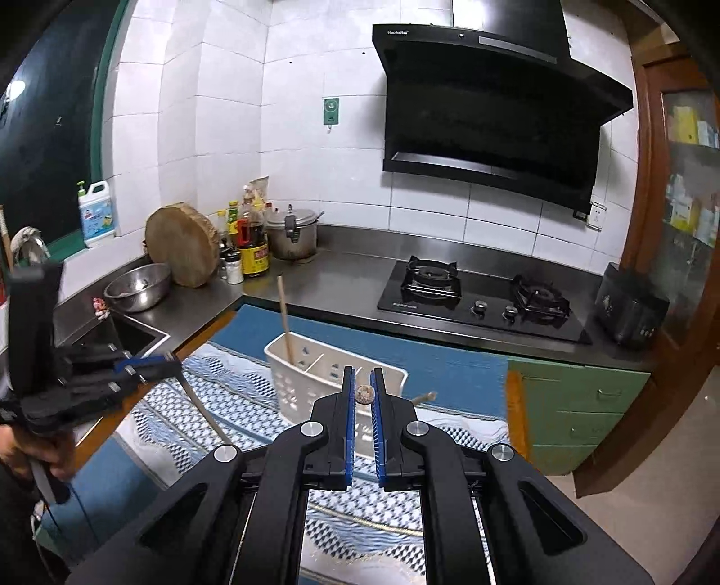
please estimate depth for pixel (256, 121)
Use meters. 1.04 m
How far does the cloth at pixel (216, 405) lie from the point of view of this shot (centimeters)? 44 cm
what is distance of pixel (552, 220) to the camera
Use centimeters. 94 cm
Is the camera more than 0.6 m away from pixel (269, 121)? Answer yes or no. yes
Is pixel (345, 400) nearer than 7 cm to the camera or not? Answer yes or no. no
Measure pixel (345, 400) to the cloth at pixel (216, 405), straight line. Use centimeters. 45 cm
